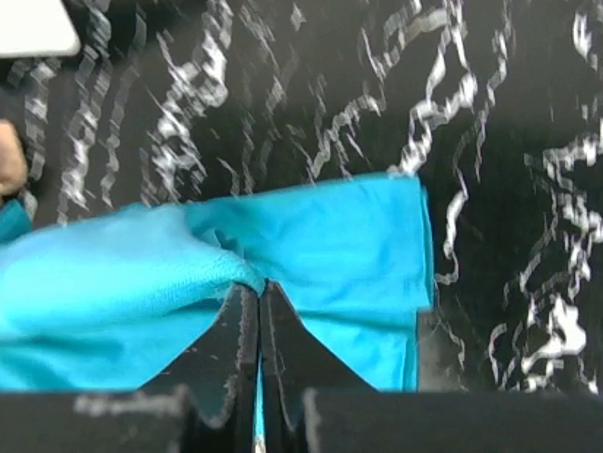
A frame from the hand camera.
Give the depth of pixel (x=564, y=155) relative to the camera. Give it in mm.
433mm
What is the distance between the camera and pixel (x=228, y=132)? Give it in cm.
50.9cm
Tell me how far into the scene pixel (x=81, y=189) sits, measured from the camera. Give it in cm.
54.9cm
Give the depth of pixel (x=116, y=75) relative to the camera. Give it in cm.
54.7cm
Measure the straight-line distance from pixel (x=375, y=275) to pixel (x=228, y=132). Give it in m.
0.184m
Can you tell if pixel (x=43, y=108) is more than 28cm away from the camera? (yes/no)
yes
